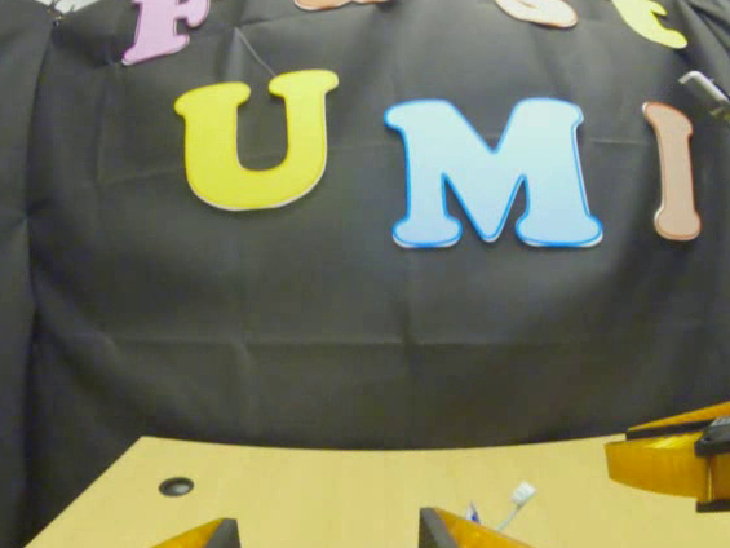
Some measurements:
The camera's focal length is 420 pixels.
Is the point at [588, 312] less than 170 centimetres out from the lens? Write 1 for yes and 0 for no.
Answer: 1
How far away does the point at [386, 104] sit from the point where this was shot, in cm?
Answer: It's about 80 centimetres away.
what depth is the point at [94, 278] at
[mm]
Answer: Its depth is about 786 millimetres.
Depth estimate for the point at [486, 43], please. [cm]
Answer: Depth: 76 centimetres.
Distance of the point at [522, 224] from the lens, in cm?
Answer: That's 76 centimetres.
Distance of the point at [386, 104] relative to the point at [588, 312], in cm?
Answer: I get 63 centimetres.
